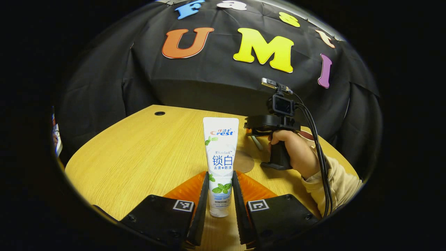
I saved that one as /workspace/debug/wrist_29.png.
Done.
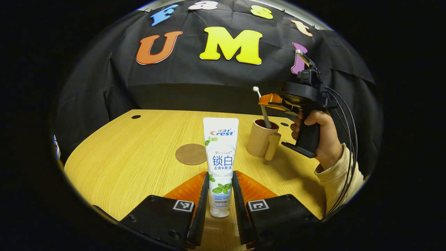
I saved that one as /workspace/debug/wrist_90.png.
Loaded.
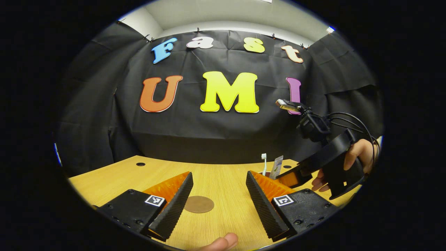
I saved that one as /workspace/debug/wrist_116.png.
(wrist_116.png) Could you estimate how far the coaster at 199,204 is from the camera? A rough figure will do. 23 centimeters.
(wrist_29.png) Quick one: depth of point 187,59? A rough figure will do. 44 centimeters.
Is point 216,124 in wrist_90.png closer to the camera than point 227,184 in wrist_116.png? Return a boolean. True
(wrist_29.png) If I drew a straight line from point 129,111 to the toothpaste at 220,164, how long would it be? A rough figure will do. 73 centimeters.
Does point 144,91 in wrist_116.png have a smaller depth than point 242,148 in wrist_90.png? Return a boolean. False
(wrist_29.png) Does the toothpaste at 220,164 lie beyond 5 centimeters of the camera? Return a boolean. True
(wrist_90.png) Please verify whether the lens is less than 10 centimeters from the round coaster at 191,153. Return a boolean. False
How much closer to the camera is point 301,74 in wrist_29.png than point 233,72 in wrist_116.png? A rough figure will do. 17 centimeters.
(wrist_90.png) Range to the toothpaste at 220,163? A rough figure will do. 12 centimeters.
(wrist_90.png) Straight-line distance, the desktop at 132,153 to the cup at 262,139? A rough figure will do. 34 centimeters.
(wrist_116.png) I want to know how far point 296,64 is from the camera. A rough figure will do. 61 centimeters.
